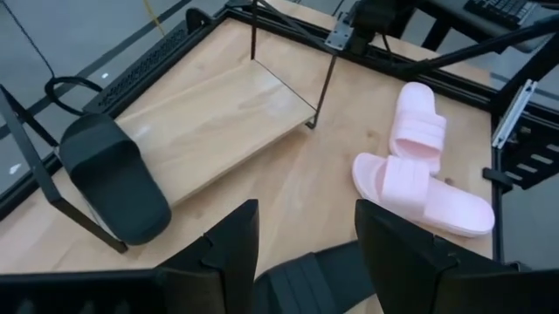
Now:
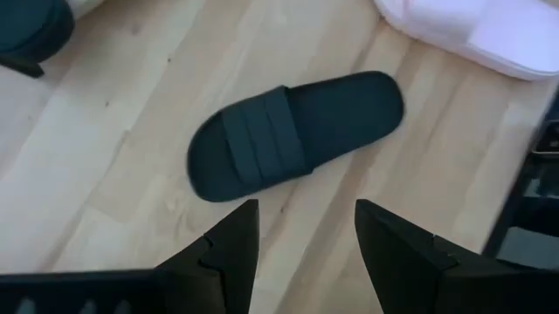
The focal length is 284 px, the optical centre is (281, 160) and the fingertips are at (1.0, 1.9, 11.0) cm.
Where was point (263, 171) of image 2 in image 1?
out of view
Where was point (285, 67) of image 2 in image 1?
[306, 239]
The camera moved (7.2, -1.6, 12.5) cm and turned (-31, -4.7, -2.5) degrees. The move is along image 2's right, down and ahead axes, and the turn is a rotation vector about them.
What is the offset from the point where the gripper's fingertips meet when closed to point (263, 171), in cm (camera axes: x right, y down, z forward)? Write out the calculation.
In image 1: out of view, so can't triangulate
Depth by eye: about 27.9 cm
Right of the camera = (x - centre x) * depth / focal length = (263 - 281) * 27.9 / 284 = -1.8 cm
Down from the camera = (y - centre y) * depth / focal length = (171 - 160) * 27.9 / 284 = 1.1 cm
Offset = (right, down, depth) - fingertips = (-1.8, 1.1, 27.9) - (1.0, 1.9, 11.0) = (-2.8, -0.8, 16.9) cm
If I closed now, would that point be between the fingertips? no
